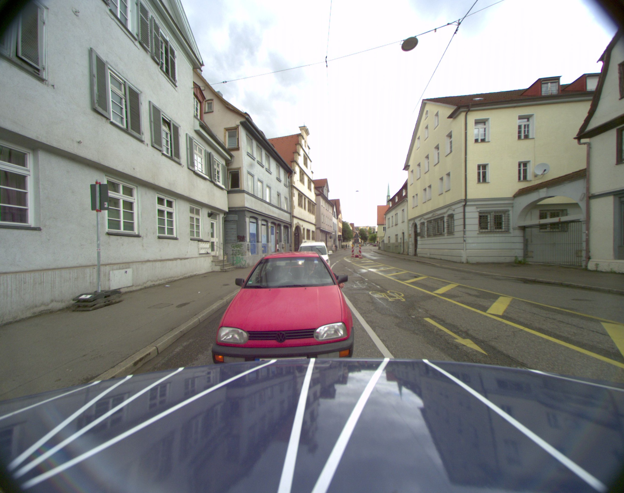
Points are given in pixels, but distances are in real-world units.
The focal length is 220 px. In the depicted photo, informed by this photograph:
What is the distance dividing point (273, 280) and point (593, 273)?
15.0 metres

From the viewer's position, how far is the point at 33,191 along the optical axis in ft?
14.9

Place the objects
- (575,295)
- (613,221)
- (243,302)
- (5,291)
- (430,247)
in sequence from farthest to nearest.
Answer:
(430,247), (613,221), (575,295), (5,291), (243,302)

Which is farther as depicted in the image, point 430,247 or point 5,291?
point 430,247

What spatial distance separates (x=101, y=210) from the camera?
5127 millimetres

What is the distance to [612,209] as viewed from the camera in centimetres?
969

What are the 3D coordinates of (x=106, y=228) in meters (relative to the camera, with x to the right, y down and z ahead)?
(-5.91, -0.58, 6.26)

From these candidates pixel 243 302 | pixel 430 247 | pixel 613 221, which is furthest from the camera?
pixel 430 247

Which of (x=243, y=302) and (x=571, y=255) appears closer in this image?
(x=243, y=302)

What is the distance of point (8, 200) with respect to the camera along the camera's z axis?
14.5ft

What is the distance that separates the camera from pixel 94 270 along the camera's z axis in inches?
203

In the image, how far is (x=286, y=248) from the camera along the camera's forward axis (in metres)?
23.3

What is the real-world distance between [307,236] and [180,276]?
2110 centimetres

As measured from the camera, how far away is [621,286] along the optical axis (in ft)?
25.2

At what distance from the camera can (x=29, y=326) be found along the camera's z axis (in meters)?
4.33

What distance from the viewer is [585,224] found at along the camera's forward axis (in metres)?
10.8

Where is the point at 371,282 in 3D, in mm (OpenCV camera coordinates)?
(2537, 1440, 9560)

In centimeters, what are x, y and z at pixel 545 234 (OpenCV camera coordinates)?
(1579, -100, 1489)

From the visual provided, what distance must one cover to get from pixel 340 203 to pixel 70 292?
60.5 m

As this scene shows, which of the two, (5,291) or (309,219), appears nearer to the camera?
(5,291)

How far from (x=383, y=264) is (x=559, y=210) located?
12.0 m

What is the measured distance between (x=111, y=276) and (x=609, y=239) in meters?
19.2

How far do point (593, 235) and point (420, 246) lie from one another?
1343 centimetres
